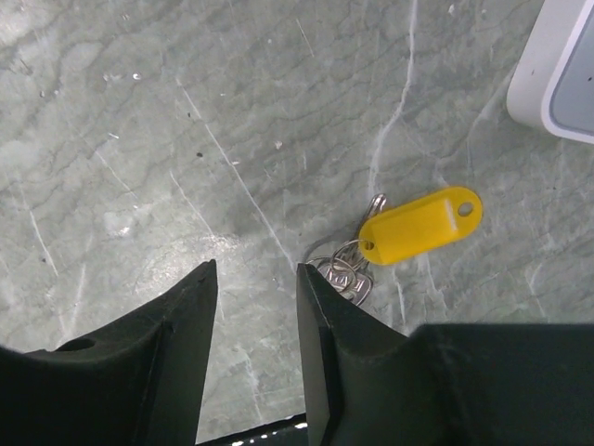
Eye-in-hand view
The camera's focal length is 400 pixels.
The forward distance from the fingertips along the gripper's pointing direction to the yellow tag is 0.7 in.
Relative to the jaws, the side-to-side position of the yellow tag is 2.7 in right.
